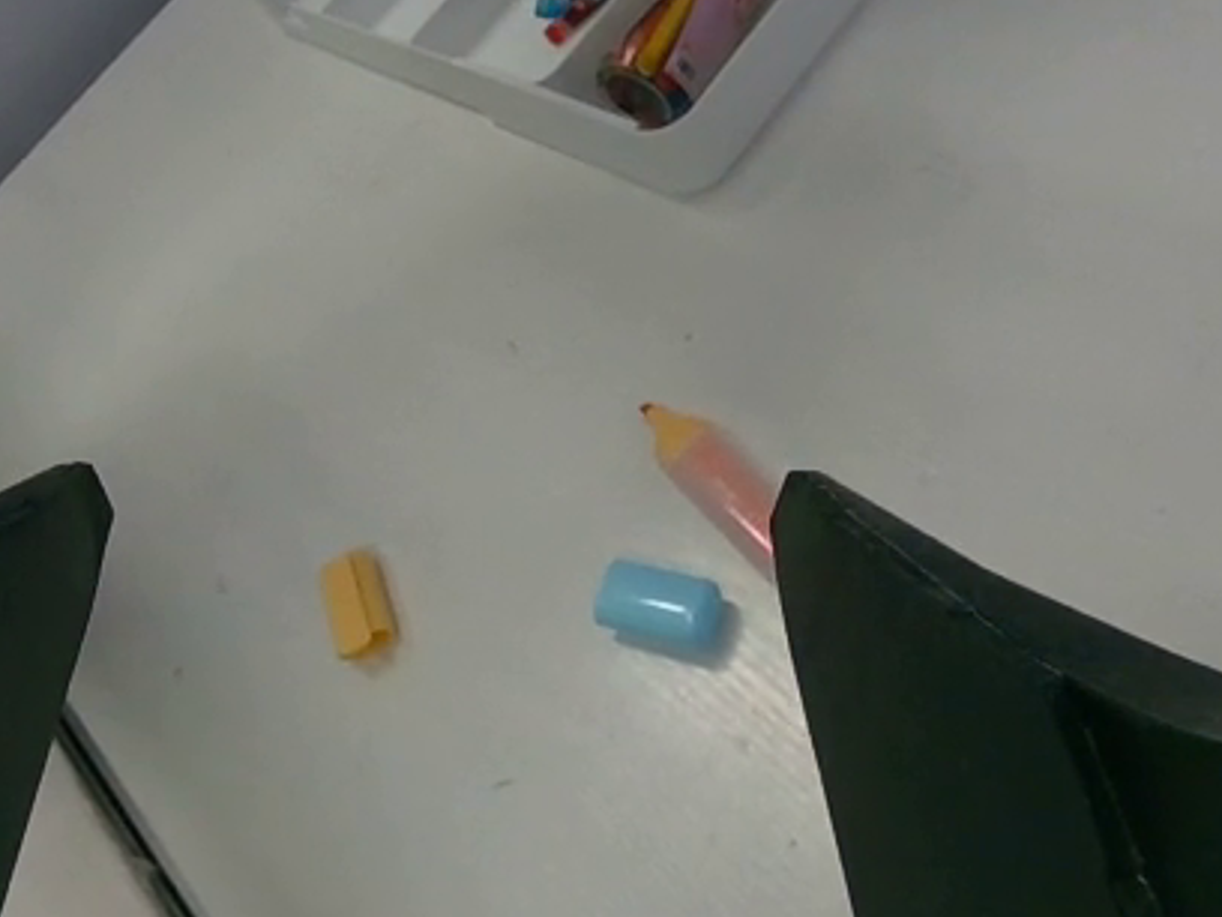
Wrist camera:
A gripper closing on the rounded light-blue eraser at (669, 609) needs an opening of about 2.5cm.
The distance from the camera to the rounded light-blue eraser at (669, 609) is 38.6cm.
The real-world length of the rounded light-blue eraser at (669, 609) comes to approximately 4.2cm.
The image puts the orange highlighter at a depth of 41.9cm.
